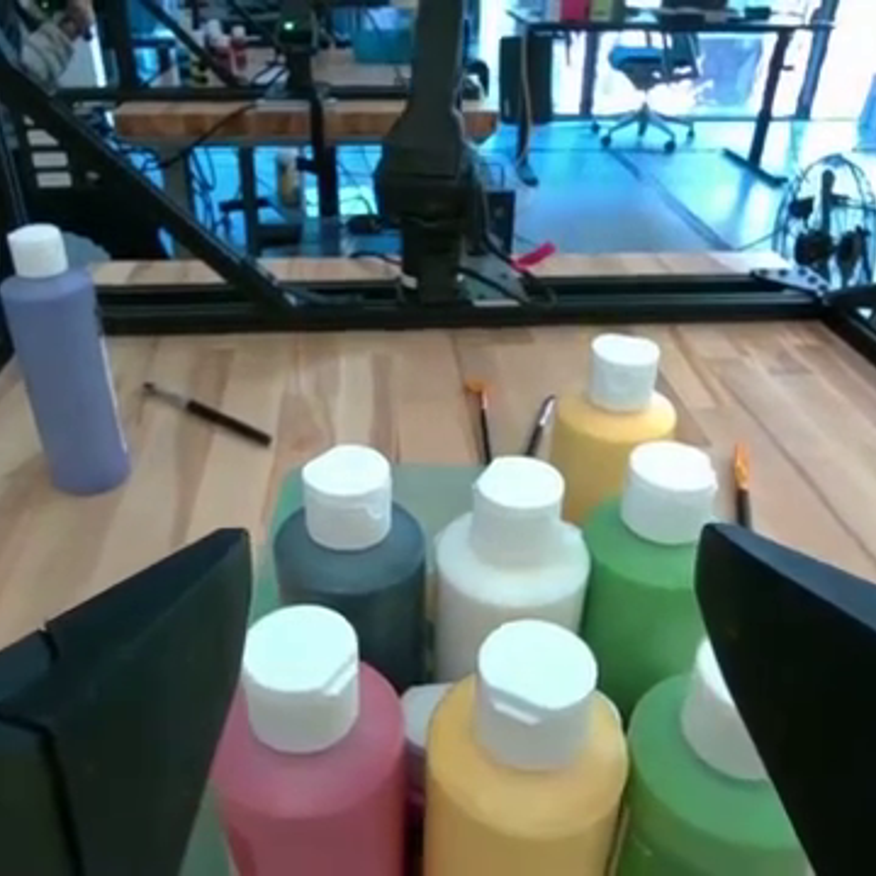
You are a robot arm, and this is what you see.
EE vertical move in image to aim at the yellow bottle at (529, 753):
down
the lavender-blue bottle at (47, 290) lateral side:
left
the lavender-blue bottle at (47, 290) camera distance (m):
0.432
